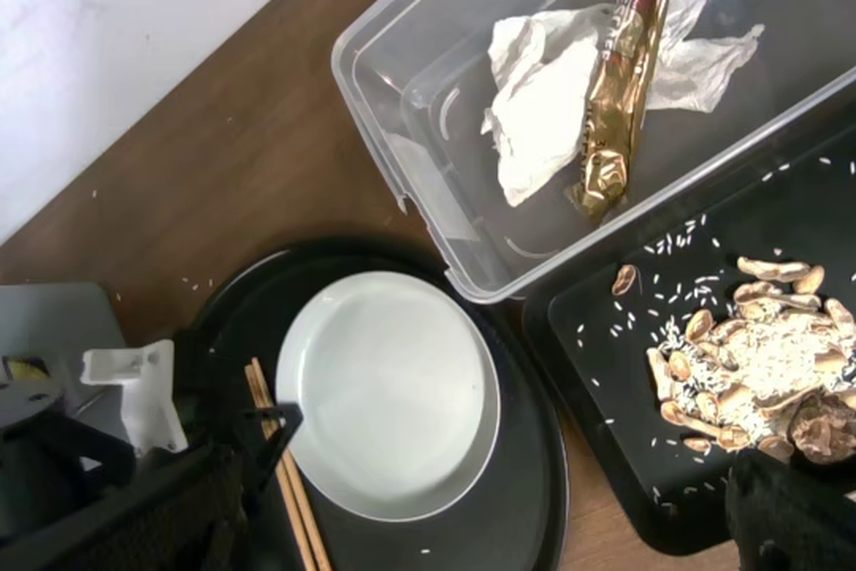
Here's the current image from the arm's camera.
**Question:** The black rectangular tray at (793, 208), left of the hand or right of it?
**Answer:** Right.

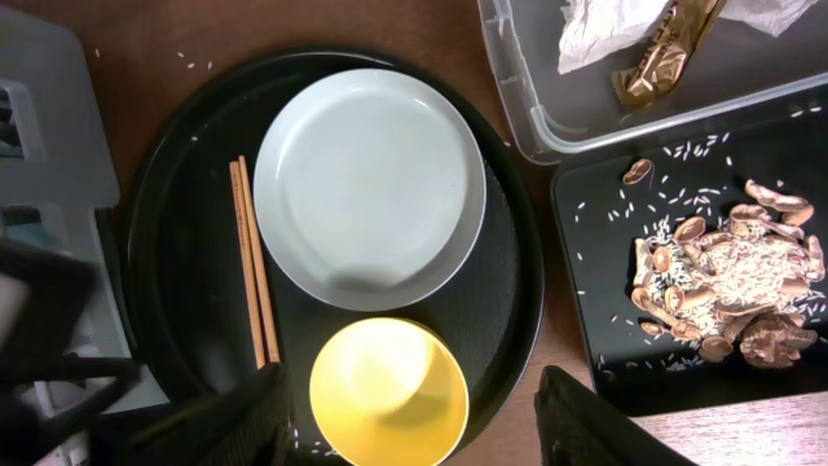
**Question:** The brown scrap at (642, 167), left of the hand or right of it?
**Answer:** Right.

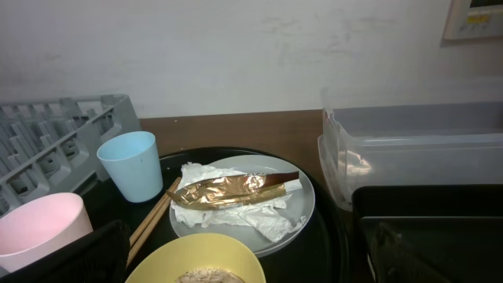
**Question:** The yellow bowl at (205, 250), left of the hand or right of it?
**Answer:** Left.

